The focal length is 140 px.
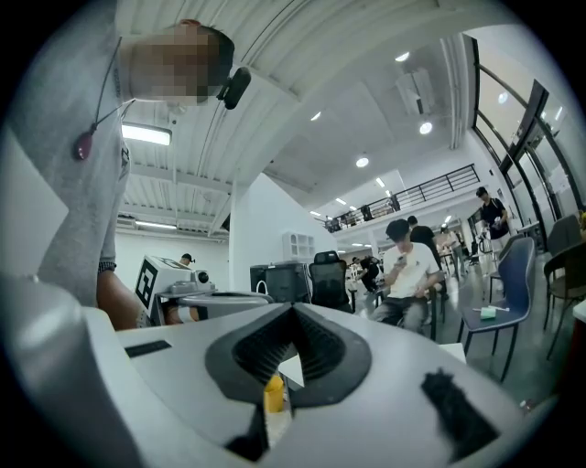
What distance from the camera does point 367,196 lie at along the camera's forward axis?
8.057 metres

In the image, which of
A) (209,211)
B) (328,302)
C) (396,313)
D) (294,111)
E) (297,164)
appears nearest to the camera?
(396,313)

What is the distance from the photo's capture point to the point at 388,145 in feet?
16.164

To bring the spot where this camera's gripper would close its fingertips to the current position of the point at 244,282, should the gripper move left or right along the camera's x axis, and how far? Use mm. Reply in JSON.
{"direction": "left", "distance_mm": 699}

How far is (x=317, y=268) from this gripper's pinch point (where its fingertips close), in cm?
186.2

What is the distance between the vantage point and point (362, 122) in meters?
3.990

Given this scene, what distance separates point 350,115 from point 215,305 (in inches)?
233.48

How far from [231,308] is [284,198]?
401.8cm

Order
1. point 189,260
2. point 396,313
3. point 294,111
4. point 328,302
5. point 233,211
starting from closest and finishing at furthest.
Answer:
point 396,313 < point 294,111 < point 328,302 < point 233,211 < point 189,260

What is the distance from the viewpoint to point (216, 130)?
132.9 centimetres

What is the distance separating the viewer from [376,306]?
1.028 metres

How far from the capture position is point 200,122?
1.171m

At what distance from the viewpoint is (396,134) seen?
4.280 meters

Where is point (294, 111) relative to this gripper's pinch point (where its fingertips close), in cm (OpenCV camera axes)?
(-0.5, -126.2, 96.7)

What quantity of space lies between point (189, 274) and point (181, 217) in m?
4.098

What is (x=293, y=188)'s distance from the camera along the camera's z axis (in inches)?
297.93

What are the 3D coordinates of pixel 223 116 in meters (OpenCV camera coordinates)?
(-0.820, -1.360, 1.181)

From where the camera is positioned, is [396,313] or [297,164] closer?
[396,313]

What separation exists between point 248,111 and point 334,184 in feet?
22.380

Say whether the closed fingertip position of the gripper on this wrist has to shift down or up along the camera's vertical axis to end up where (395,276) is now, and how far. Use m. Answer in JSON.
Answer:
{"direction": "down", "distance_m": 0.315}

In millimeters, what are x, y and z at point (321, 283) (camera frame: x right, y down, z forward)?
(354, 661, 1783)

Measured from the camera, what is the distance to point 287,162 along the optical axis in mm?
5867

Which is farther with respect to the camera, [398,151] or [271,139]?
[398,151]

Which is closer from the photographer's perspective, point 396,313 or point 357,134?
point 396,313

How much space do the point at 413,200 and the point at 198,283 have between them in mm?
6954

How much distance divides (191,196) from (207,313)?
343.3 cm

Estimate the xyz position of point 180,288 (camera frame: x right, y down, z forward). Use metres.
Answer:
(-0.139, 0.065, 0.133)
